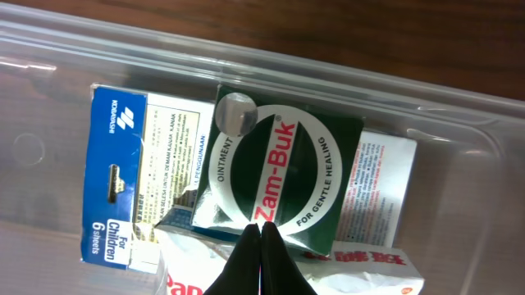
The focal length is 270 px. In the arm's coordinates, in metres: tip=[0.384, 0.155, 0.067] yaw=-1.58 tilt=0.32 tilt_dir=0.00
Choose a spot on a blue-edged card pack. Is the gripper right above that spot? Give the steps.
Blue-edged card pack: at (150, 126)
Going straight down, the gripper lands at: (260, 222)
Gap right in the picture: about -0.056 m
Gap up in the picture: about 0.039 m
Picture right, in the arm's axes = (cos(yaw), sin(yaw)) = (cos(-1.58), sin(-1.58)) = (-0.009, -1.000)
Picture up, in the arm's axes = (-sin(yaw), cos(yaw)) = (1.000, -0.009)
Move = gap right * picture right + gap up * picture up = -0.056 * (-0.009, -1.000) + 0.039 * (1.000, -0.009) = (0.040, 0.056) m
New position = tip + move = (0.384, 0.155) + (0.040, 0.056) = (0.424, 0.211) m
Distance to move = sqrt(0.040^2 + 0.056^2) = 0.069 m
Lined up (within 0.02 m)? 0.069 >= 0.02, so no
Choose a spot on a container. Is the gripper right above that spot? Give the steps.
Container: at (64, 52)
Going straight down, the gripper lands at: (260, 222)
Gap right in the picture: about -0.121 m
Gap up in the picture: about 0.084 m
Picture right, in the arm's axes = (cos(yaw), sin(yaw)) = (cos(-1.58), sin(-1.58)) = (-0.009, -1.000)
Picture up, in the arm's axes = (-sin(yaw), cos(yaw)) = (1.000, -0.009)
Move = gap right * picture right + gap up * picture up = -0.121 * (-0.009, -1.000) + 0.084 * (1.000, -0.009) = (0.085, 0.120) m
New position = tip + move = (0.384, 0.155) + (0.085, 0.120) = (0.469, 0.275) m
Distance to move = sqrt(0.085^2 + 0.120^2) = 0.147 m
Lined up (within 0.02 m)? 0.147 >= 0.02, so no
